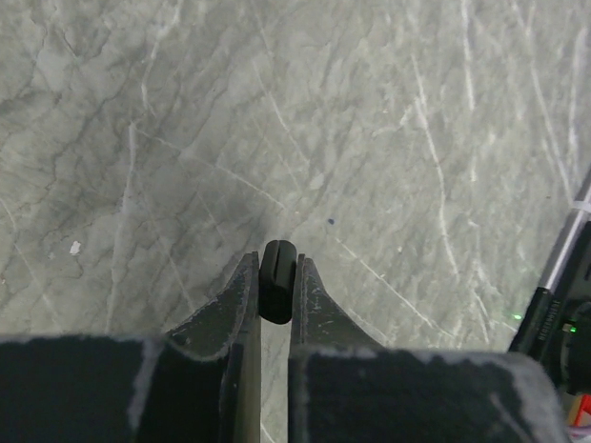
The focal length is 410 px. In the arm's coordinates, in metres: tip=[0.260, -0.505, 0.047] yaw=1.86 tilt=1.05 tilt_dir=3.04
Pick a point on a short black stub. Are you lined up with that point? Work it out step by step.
Short black stub: pixel (276, 291)
Going straight down, the gripper lands at: (250, 260)
Error right in the image ~ -0.016 m (as if seen from straight overhead; perspective puts the point's pixel right of the landing spot)
Error up in the image ~ -0.006 m
Image right, in the arm's axes = (cos(yaw), sin(yaw)) = (cos(1.86), sin(1.86)) = (-0.285, 0.958)
Image up, in the arm's axes = (-sin(yaw), cos(yaw)) = (-0.958, -0.285)
Move = error right * image right + error up * image up = -0.016 * (-0.285, 0.958) + (-0.006) * (-0.958, -0.285) = (0.010, -0.014) m
New position = tip + move = (0.260, -0.505) + (0.010, -0.014) = (0.270, -0.519) m
Distance to move = sqrt(0.010**2 + (-0.014)**2) = 0.017 m
Lined up (within 0.02 m)? 0.017 < 0.02, so yes
